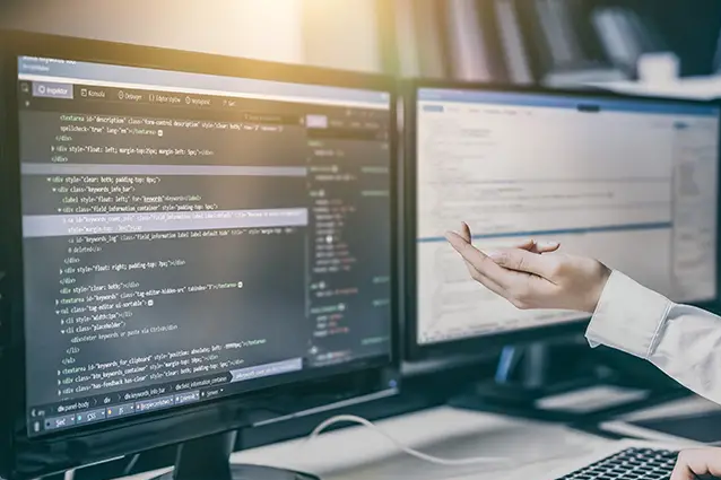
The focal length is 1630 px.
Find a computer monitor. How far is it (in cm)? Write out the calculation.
Location: (552, 195)
Endpoints: (407, 232), (717, 164)
Size in the image = sqrt((717 - 407)^2 + (232 - 164)^2) = 317 px
Physical size ≈ 44.6 cm
Depth = focal length * physical size / size in the image = 1630 * 44.6 / 317 = 229.3 cm
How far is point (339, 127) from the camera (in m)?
1.928
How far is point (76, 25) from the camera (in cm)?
193.9
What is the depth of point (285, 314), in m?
1.880
